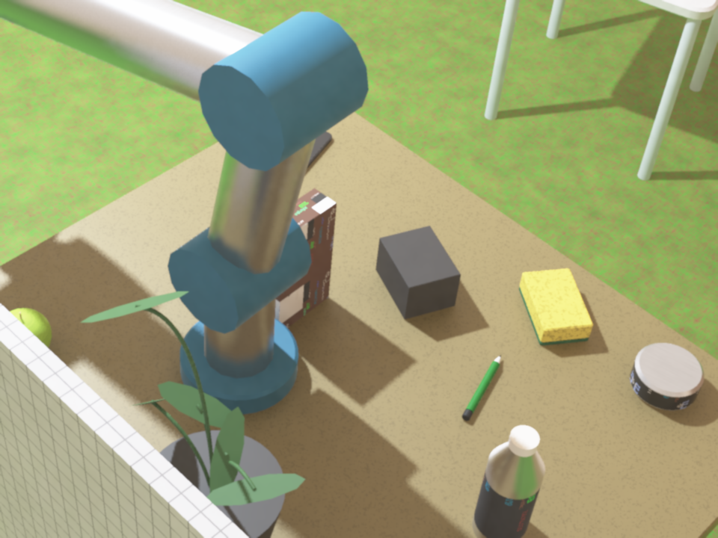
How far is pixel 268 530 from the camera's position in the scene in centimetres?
123.8

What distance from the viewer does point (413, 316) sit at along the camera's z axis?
160.2cm

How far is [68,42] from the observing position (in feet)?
4.254

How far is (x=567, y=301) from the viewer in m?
1.599

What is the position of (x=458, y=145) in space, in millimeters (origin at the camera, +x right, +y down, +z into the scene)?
(225, -281, 2842)

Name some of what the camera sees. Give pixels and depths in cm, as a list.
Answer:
- bottle (509, 486): 129.2 cm
- pen (481, 389): 151.7 cm

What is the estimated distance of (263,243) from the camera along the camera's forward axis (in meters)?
1.293

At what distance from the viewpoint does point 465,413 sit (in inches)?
58.67

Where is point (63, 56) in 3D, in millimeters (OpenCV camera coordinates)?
(-697, -502, 2957)

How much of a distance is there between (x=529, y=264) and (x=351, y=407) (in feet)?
1.148

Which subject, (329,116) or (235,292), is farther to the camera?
(235,292)

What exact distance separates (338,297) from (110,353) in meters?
0.299

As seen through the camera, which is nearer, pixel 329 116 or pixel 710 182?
pixel 329 116

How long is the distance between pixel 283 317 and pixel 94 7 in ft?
1.546

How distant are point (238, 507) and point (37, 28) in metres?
0.543

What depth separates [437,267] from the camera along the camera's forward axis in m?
1.582

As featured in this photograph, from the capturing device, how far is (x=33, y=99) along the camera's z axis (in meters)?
2.840
